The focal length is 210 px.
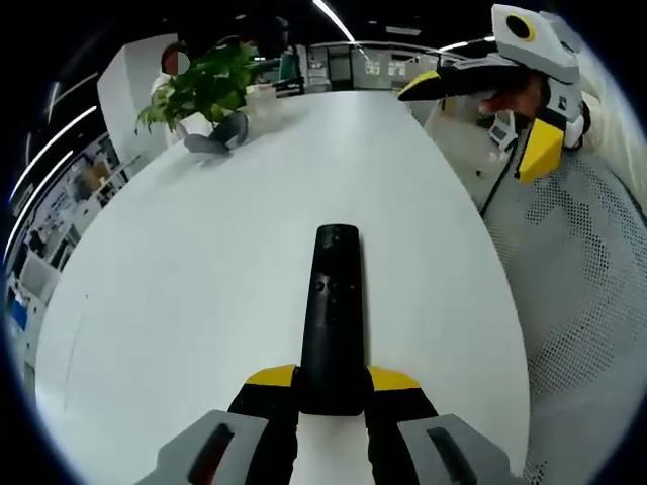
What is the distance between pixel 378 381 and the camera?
0.094m

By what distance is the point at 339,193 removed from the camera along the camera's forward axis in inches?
9.89

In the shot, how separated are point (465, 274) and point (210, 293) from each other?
0.231 m

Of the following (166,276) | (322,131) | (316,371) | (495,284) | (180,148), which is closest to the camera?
(316,371)

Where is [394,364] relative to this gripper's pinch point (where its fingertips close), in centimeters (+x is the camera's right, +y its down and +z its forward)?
(4.3, 2.0, 0.2)

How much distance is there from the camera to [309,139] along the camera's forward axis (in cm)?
39.1

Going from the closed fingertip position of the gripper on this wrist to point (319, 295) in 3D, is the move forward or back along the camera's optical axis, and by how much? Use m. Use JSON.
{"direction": "forward", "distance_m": 0.021}

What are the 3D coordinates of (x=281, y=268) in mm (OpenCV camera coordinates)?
(-47, 8, 185)

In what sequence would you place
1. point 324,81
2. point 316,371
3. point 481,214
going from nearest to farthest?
point 316,371
point 481,214
point 324,81

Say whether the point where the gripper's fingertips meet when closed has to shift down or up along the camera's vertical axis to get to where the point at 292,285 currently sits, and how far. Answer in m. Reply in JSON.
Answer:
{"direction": "up", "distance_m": 0.029}

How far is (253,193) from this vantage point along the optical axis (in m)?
0.272

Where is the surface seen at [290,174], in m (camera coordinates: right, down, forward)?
(-0.065, -0.126, 0.296)

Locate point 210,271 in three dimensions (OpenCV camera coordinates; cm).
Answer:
(-12.4, 1.2, 18.9)

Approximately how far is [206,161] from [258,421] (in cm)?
53.2

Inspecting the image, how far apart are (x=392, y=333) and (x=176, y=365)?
179 mm

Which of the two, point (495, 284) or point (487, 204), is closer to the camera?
point (495, 284)

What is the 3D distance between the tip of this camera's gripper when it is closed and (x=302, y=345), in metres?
0.021

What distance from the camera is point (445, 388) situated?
0.359 feet

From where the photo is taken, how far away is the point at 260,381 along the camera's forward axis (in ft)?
0.296

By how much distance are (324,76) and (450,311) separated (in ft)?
20.847

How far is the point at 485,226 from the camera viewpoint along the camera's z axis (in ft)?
0.675

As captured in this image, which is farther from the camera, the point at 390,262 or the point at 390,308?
the point at 390,262

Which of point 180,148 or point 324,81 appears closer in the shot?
point 180,148

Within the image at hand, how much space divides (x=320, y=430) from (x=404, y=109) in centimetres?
84.2

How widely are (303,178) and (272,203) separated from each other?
64 millimetres

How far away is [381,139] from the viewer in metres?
0.370

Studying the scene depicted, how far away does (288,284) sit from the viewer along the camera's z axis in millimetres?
174
